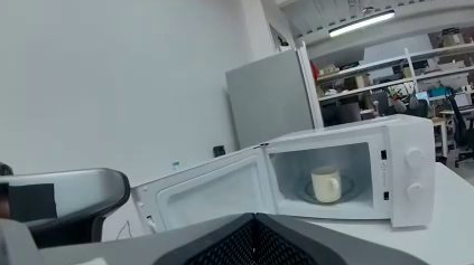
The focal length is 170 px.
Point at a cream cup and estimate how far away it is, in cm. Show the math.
Position in the image: (325, 185)
Edges: (311, 186), (340, 183)
Apparent size = sqrt((340 - 311)**2 + (186 - 183)**2) = 29 px
True size ~ 8.0 cm
Depth = focal length * true size / apparent size = 170 * 8.0 / 29 = 46.9 cm
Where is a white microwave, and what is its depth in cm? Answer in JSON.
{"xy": [407, 169], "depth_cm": 27.0}
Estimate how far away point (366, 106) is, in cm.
264.3
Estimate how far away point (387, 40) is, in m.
2.637
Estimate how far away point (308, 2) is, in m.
2.103
